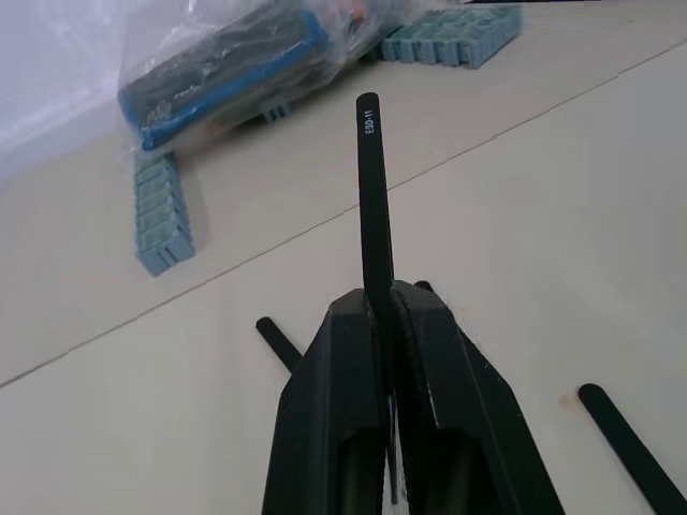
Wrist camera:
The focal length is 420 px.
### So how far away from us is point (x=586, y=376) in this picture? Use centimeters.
approx. 14.1 cm

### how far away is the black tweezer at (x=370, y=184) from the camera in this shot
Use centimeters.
approx. 10.4 cm

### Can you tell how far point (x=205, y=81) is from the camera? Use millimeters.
approx. 309 mm

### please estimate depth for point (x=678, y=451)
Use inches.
approx. 4.7 in

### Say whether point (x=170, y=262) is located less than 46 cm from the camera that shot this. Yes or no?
yes

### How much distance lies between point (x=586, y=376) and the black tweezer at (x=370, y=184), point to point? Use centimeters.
approx. 10.3 cm

